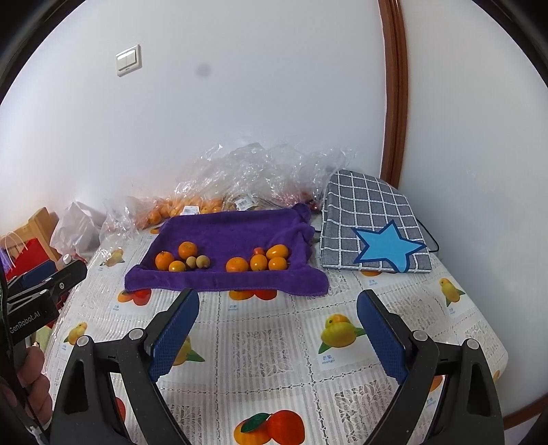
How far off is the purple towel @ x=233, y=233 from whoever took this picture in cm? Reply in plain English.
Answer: About 49.7 cm from the camera.
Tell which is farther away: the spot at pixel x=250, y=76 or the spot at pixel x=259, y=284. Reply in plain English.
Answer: I'd go with the spot at pixel x=250, y=76.
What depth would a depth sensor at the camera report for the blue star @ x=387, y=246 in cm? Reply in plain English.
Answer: Approximately 39.3 cm.
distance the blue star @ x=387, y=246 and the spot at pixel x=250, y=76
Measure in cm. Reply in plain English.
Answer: Approximately 56.3 cm.
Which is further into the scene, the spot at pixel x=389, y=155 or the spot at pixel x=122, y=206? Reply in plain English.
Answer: That's the spot at pixel x=389, y=155.
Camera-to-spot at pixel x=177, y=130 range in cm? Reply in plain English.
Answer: Roughly 53.1 cm.
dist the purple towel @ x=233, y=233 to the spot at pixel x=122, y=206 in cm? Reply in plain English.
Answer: They're about 35.6 cm apart.
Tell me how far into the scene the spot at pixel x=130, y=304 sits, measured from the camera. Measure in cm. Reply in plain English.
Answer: It's 32.0 cm away.
